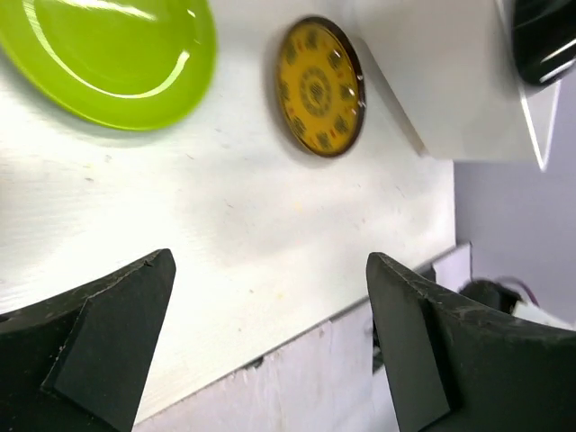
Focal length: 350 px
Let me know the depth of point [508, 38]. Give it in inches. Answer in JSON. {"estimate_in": 13.2}
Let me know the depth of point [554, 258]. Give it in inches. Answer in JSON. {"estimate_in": 26.2}
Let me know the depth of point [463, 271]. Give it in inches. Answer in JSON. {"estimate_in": 29.4}
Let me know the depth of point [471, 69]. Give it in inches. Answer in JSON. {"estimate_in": 15.3}
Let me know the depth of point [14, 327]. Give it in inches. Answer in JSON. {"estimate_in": 2.7}
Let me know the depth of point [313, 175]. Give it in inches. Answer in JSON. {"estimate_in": 15.9}
